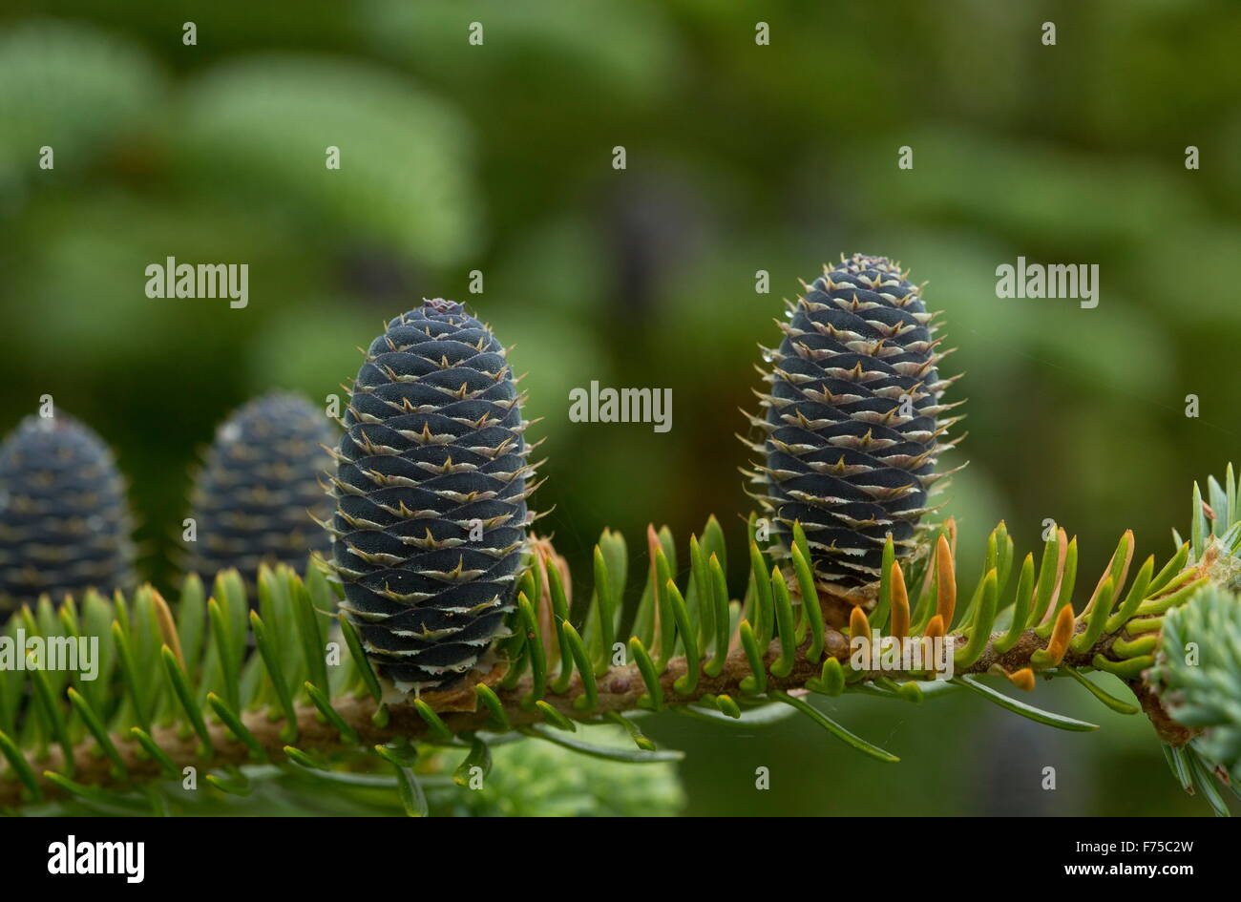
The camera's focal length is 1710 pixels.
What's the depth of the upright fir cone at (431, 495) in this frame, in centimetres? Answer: ~25.7 centimetres.
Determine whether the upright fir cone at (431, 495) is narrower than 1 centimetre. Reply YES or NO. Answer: NO.
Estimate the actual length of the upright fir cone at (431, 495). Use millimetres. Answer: ~59 millimetres.
